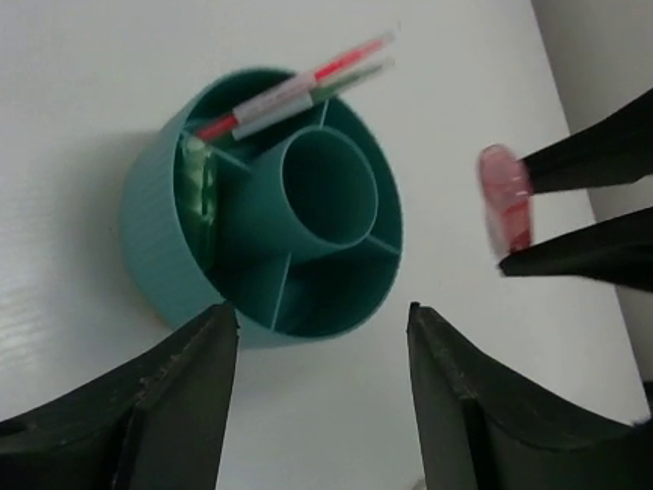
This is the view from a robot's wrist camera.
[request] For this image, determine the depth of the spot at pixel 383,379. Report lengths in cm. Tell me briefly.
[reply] Depth: 44.2 centimeters.
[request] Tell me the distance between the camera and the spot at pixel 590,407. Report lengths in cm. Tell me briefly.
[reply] Maybe 61.3 centimeters.
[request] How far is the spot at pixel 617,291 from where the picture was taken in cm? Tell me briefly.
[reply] Close to 77.7 centimeters.
